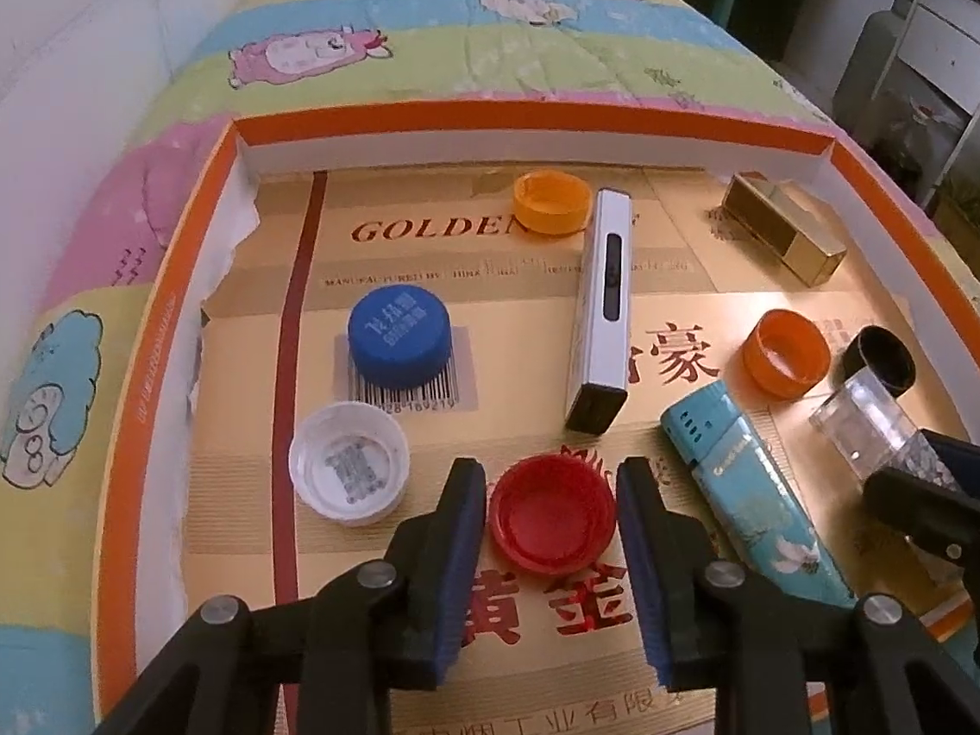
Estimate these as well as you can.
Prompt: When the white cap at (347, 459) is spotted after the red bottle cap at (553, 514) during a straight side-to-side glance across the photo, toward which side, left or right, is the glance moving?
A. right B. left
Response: B

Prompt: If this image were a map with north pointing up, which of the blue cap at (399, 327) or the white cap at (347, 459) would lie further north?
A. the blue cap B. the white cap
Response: A

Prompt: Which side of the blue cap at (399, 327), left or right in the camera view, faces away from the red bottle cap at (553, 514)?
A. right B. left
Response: B

